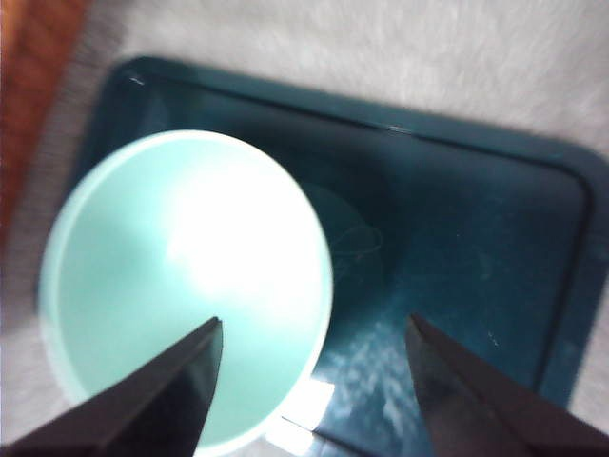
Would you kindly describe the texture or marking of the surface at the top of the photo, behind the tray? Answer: It looks mottled and slightly rough, with soft, uneven patches.
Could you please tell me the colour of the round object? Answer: Pale mint green
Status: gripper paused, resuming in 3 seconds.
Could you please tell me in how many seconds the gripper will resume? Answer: The gripper will resume in 3 seconds.
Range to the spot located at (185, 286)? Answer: 21.7cm
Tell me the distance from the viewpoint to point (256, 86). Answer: 22.0cm
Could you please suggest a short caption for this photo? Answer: Gripper over a round plate on a dark tray
